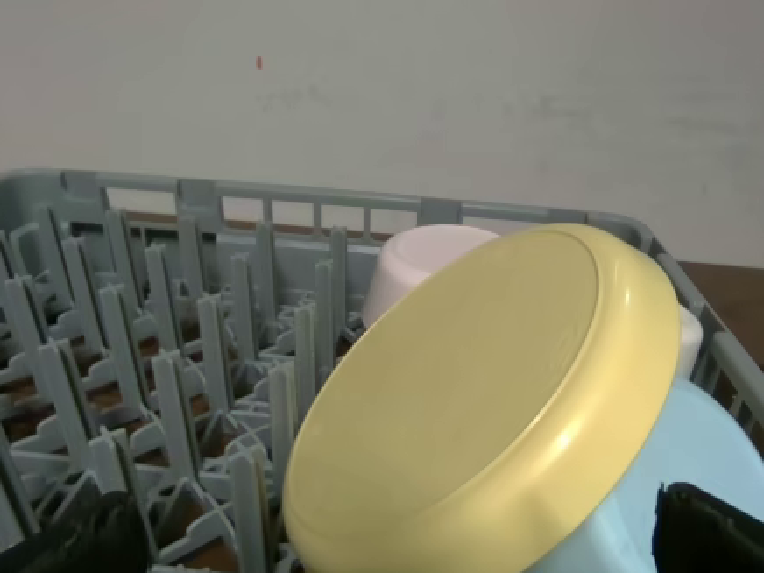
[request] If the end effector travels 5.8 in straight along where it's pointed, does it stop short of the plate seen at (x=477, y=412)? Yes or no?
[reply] no
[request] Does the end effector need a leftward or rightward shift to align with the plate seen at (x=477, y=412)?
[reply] right
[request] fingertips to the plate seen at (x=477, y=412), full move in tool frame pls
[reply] 1.1 in right, 1.4 in down, 3.2 in forward
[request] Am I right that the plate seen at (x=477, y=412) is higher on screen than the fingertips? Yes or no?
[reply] yes
